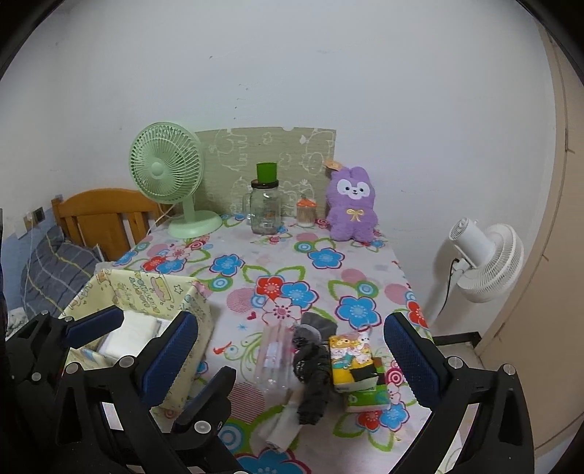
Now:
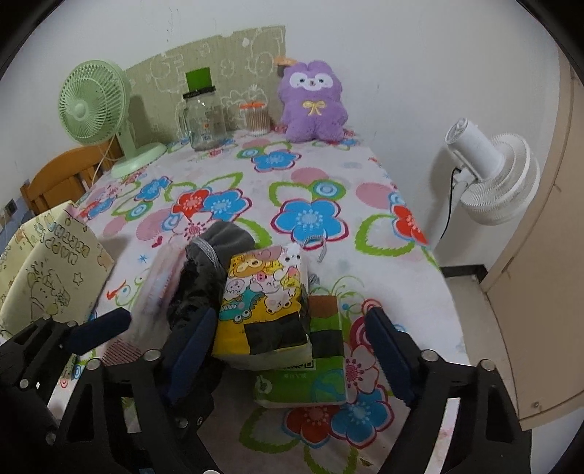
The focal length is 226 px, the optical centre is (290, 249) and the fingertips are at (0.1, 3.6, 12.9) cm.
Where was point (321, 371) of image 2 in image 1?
[378, 391]
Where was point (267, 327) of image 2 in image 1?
[359, 370]
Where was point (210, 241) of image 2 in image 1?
[313, 326]
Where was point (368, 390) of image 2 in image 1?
[396, 403]
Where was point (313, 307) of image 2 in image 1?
[375, 362]
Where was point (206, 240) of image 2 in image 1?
[310, 325]
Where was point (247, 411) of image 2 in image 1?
[336, 418]
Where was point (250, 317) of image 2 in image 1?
[351, 366]
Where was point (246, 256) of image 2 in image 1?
[339, 337]
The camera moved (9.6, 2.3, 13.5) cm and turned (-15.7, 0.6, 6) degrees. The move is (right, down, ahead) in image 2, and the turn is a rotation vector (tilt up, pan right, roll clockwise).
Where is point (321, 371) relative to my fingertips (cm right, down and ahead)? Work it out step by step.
In image 1: (378, 391)
Lens distortion: too large to triangulate
Depth by eye ≈ 11.0 cm
Right of the camera ≈ 1.7 cm
Down from the camera ≈ 6.7 cm
From the fingertips = (right, down, depth) − fingertips = (1.7, 6.7, 11.0) − (0.1, 3.6, 12.9) = (1.6, 3.1, -1.9) cm
Between the fingers? no
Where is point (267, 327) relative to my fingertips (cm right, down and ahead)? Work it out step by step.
In image 1: (359, 370)
Lens distortion: too large to triangulate
Depth by eye ≈ 10.6 cm
Right of the camera = (x − centre x) × depth ÷ focal length = (267 − 290) × 10.6 ÷ 226 = -1.1 cm
Down from the camera = (y − centre y) × depth ÷ focal length = (327 − 249) × 10.6 ÷ 226 = 3.7 cm
From the fingertips = (right, down, depth) − fingertips = (-1.1, 3.7, 10.6) − (0.1, 3.6, 12.9) = (-1.2, 0.1, -2.3) cm
Between the fingers? yes
